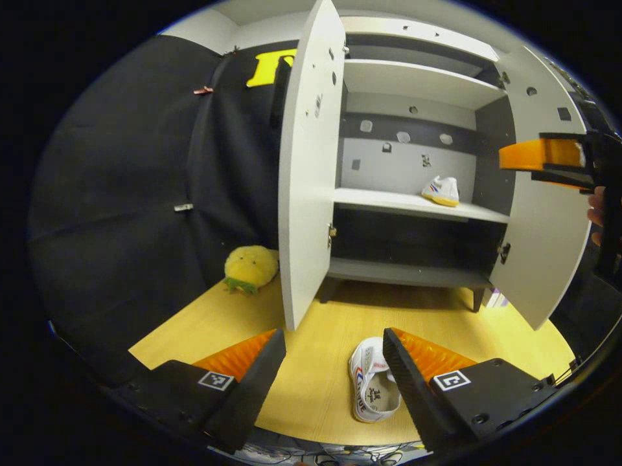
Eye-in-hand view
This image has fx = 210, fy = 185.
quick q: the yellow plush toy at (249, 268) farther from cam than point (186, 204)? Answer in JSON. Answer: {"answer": false}
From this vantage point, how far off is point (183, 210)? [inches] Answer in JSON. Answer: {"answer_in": 32.6}
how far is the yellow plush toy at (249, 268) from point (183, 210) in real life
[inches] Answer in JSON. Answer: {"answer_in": 21.5}
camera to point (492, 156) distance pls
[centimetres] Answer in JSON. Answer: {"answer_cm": 41.8}
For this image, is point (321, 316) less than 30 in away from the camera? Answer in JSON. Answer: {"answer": true}
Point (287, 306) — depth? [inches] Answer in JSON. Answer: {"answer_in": 10.5}
